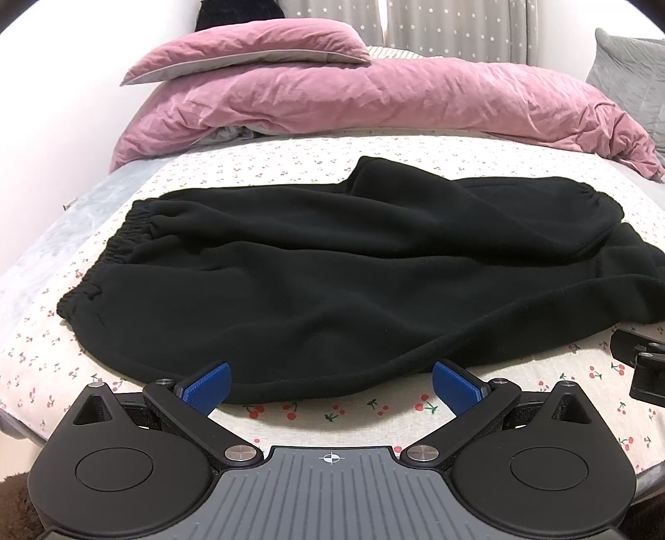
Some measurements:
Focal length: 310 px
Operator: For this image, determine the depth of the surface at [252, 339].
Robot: Estimated at 0.22 m.
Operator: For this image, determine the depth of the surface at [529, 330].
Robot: Estimated at 0.20 m.
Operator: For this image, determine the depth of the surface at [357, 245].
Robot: Estimated at 0.29 m.
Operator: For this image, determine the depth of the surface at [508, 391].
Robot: Estimated at 0.08 m.
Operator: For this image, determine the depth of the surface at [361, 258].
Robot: Estimated at 0.28 m.
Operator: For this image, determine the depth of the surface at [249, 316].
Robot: Estimated at 0.25 m.
